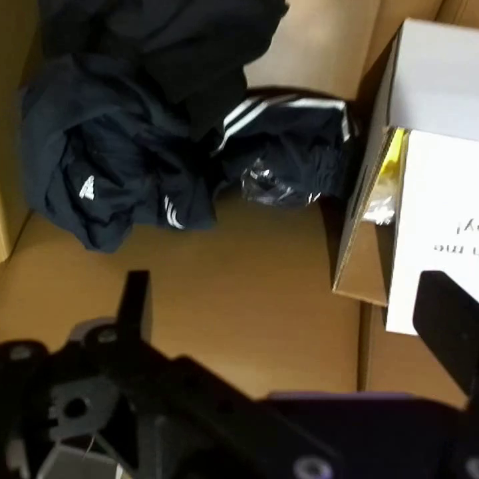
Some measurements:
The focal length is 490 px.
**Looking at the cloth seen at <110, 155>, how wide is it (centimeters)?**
23 cm

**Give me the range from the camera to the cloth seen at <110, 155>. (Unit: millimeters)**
637 mm

